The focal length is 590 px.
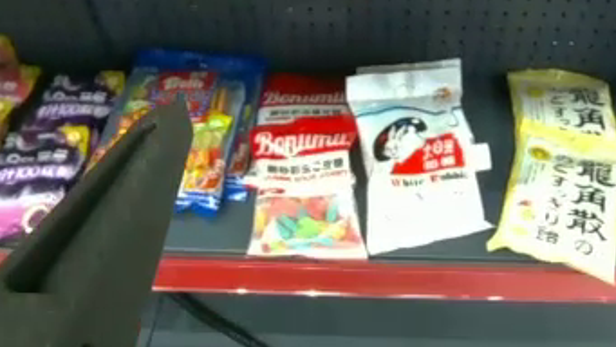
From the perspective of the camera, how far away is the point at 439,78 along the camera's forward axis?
0.714m

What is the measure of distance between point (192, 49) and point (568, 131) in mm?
498

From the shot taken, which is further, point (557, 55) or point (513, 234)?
point (557, 55)

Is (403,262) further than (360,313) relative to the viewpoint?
No

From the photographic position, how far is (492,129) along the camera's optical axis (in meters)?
0.736

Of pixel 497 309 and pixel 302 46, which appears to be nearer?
pixel 302 46

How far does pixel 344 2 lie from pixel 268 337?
0.567m

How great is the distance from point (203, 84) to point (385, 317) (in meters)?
0.510

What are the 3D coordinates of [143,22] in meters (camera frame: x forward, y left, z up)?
(0.785, 0.208, 0.194)

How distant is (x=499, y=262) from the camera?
0.628m

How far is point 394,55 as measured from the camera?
786 millimetres

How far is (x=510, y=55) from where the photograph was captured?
0.764 m

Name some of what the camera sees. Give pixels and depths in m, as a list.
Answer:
- white packet (414, 150): 0.673 m

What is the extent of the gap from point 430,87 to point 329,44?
0.506 feet

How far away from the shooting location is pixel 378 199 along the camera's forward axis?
2.161 ft

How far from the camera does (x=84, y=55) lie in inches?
33.11

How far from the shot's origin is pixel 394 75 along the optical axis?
0.709 metres

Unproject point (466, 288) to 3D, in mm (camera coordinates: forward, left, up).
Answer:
(645, -176, -126)
